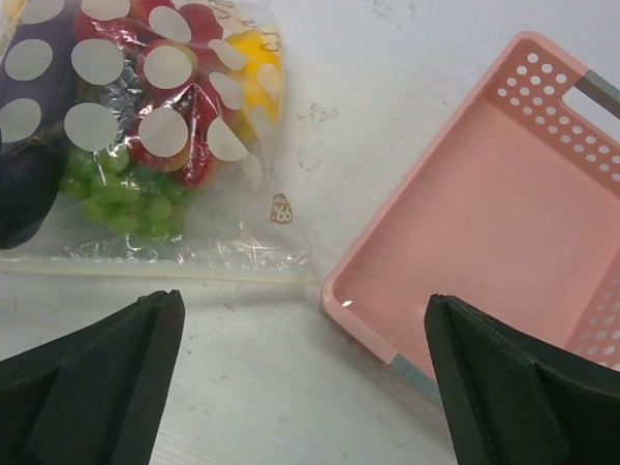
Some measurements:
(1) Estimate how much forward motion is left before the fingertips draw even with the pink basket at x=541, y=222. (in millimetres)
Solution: 201
